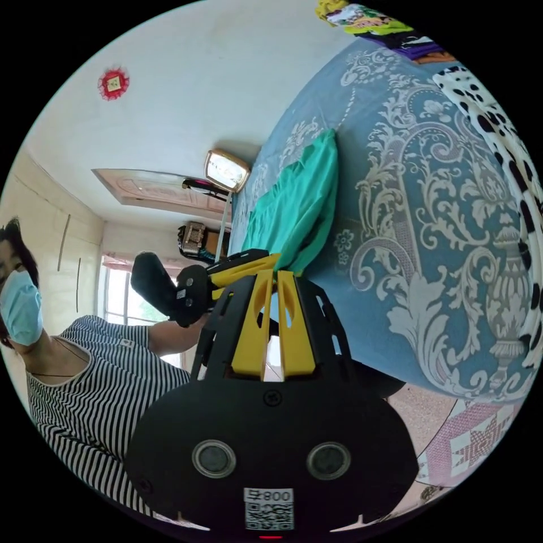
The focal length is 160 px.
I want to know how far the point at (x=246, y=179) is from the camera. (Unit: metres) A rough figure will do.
1.5 metres
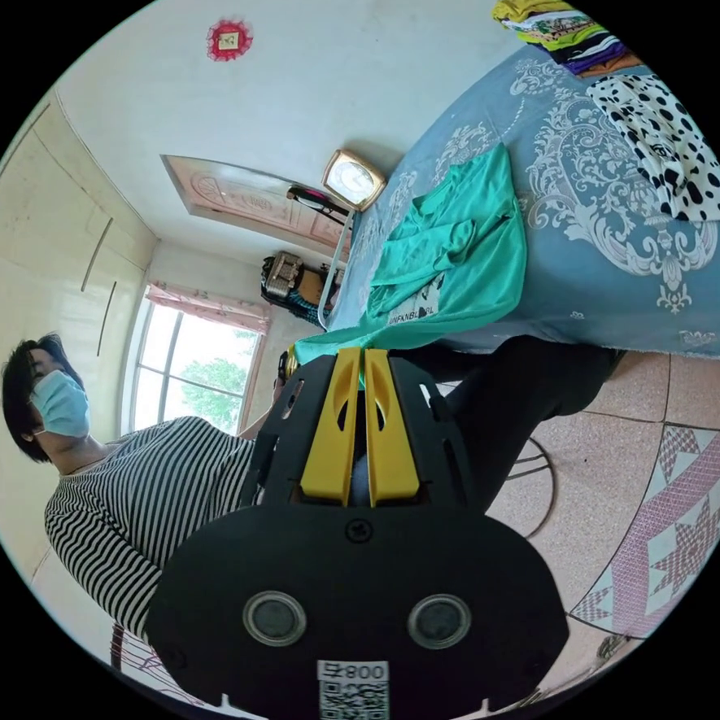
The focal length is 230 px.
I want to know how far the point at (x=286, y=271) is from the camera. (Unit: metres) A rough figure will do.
3.4 metres
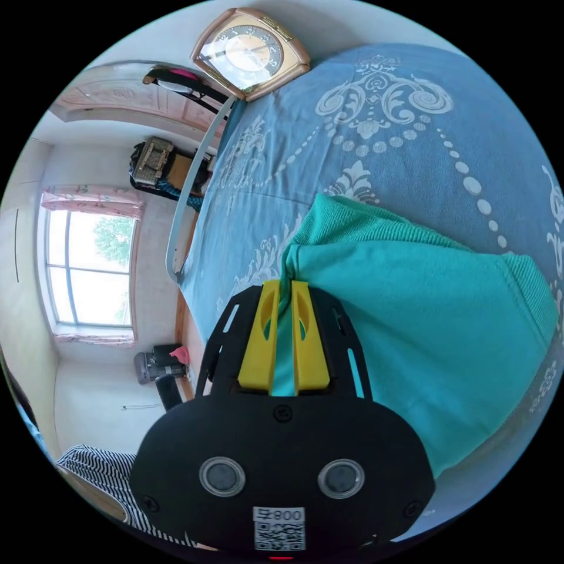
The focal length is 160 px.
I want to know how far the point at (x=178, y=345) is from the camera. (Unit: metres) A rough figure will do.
3.8 metres
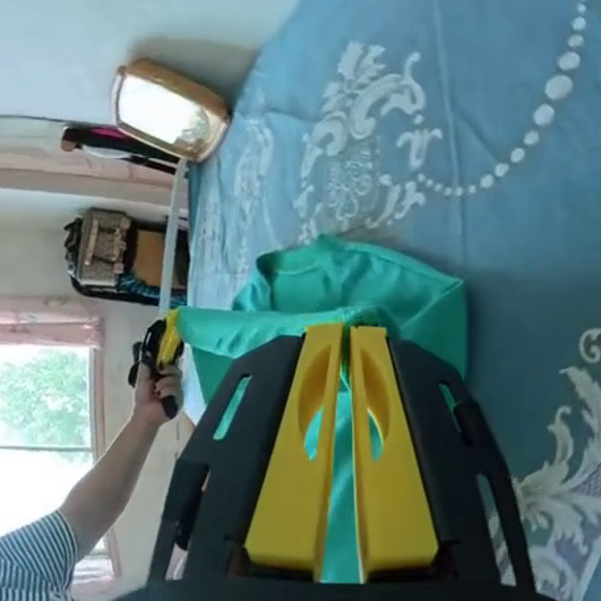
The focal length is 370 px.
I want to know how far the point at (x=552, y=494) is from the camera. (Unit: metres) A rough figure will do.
0.2 metres
